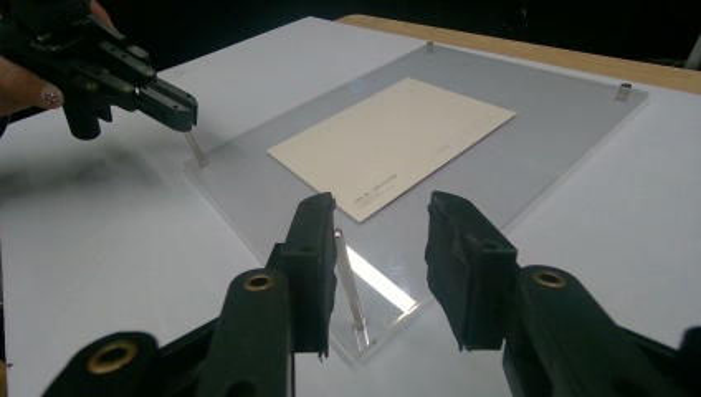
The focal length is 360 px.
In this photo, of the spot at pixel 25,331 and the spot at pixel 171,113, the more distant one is the spot at pixel 171,113.
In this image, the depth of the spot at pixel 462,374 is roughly 16.2 centimeters.
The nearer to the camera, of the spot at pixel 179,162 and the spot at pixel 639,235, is the spot at pixel 639,235.
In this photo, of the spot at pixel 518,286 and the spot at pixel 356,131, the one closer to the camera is the spot at pixel 518,286.
